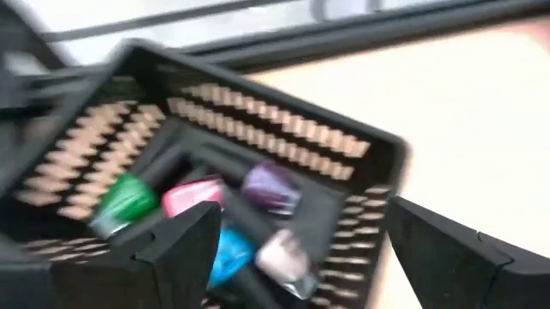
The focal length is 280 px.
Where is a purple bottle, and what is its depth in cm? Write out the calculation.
Position in the image: (270, 189)
Edge pixels: (248, 173), (299, 202)
Size in pixels = sqrt((299 - 248)**2 + (202 - 173)**2) = 59 px
True size ~ 3.2 cm
Depth = focal length * true size / size in pixels = 280 * 3.2 / 59 = 15.2 cm
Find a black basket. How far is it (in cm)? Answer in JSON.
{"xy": [155, 84], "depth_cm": 16.7}
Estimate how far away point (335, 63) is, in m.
0.206
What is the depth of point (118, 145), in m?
0.165
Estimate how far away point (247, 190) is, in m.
0.152
